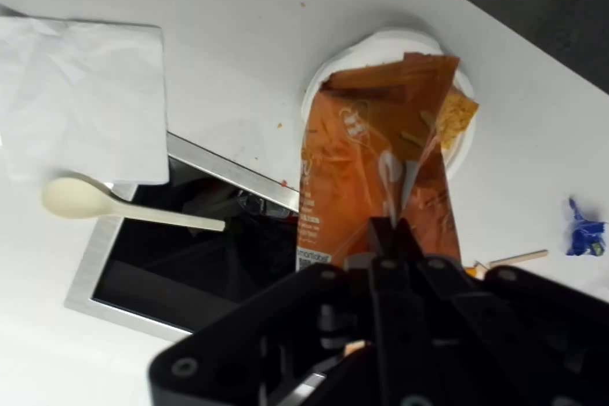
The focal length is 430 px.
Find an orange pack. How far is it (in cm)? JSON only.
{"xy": [371, 155], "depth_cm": 16.2}
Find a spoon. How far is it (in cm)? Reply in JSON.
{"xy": [77, 198], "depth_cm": 35.0}
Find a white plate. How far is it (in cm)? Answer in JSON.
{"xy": [381, 49], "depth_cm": 33.8}
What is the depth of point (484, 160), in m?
0.39
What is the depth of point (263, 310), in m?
0.10
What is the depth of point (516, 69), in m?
0.37
